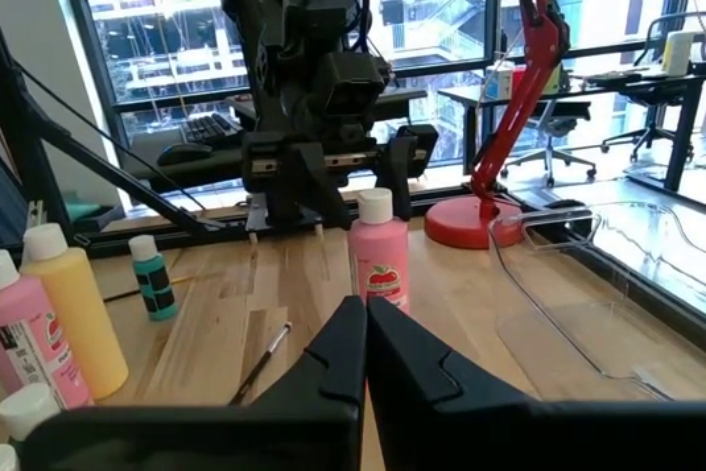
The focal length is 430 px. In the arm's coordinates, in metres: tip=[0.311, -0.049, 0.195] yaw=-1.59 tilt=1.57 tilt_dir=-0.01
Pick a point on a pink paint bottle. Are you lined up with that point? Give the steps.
Pink paint bottle: pixel (8, 310)
Spot straight below the gripper: below the image
Offset right in the image ≈ -0.247 m
Offset up in the image ≈ 0.164 m
Image right, in the arm's axes = (cos(yaw), sin(yaw)) = (cos(-1.59), sin(-1.59)) = (-0.019, -1.000)
Image up, in the arm's axes = (-sin(yaw), cos(yaw)) = (1.000, -0.019)
Move = offset right × image right + offset up × image up = -0.247 × (-0.019, -1.000) + 0.164 × (1.000, -0.019) = (0.169, 0.244) m
Target = tip + move = (0.311, -0.049) + (0.169, 0.244) = (0.480, 0.195) m
Distance to move = √(0.169² + 0.244²) = 0.297 m
Lined up (within 0.02 m)? 0.297 ≥ 0.02, so no
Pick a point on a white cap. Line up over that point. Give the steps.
White cap: pixel (28, 407)
Spot straight below the gripper: below the image
Offset right in the image ≈ -0.200 m
Offset up in the image ≈ 0.100 m
Image right, in the arm's axes = (cos(yaw), sin(yaw)) = (cos(-1.59), sin(-1.59)) = (-0.019, -1.000)
Image up, in the arm's axes = (-sin(yaw), cos(yaw)) = (1.000, -0.019)
Move = offset right × image right + offset up × image up = -0.200 × (-0.019, -1.000) + 0.100 × (1.000, -0.019) = (0.104, 0.198) m
Target = tip + move = (0.311, -0.049) + (0.104, 0.198) = (0.415, 0.149) m
Distance to move = √(0.104² + 0.198²) = 0.224 m
Already lined up (within 0.02 m)? 0.224 ≥ 0.02, so no
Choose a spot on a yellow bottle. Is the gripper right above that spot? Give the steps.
Yellow bottle: pixel (58, 264)
Spot straight below the gripper: below the image
Offset right in the image ≈ -0.241 m
Offset up in the image ≈ 0.219 m
Image right, in the arm's axes = (cos(yaw), sin(yaw)) = (cos(-1.59), sin(-1.59)) = (-0.019, -1.000)
Image up, in the arm's axes = (-sin(yaw), cos(yaw)) = (1.000, -0.019)
Move = offset right × image right + offset up × image up = -0.241 × (-0.019, -1.000) + 0.219 × (1.000, -0.019) = (0.224, 0.237) m
Target = tip + move = (0.311, -0.049) + (0.224, 0.237) = (0.535, 0.188) m
Distance to move = √(0.224² + 0.237²) = 0.326 m
Lined up (within 0.02 m)? 0.326 ≥ 0.02, so no
